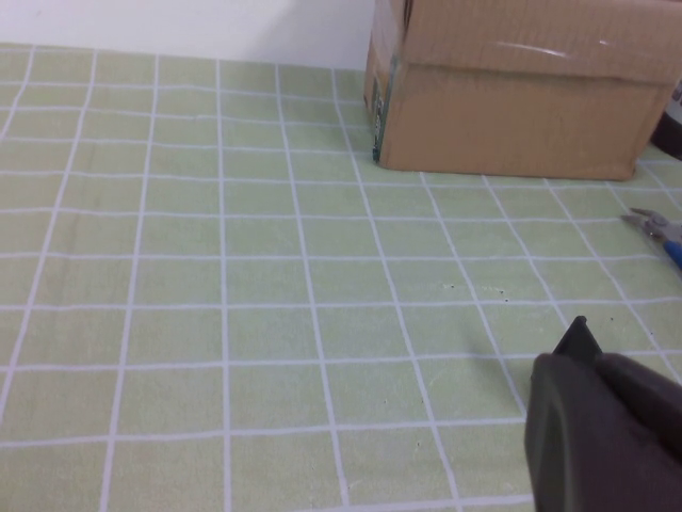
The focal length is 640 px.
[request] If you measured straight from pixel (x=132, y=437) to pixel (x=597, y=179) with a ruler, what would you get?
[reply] 38.3 cm
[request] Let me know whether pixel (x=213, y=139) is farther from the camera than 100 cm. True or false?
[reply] false
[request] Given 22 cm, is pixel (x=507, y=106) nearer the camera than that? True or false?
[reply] false
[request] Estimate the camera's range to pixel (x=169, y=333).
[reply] 34.1 cm
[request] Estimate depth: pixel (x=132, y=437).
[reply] 29.4 cm
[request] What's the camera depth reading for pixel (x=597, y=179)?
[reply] 49.7 cm
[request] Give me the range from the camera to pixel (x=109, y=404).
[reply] 30.5 cm
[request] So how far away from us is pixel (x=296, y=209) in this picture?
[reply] 43.3 cm
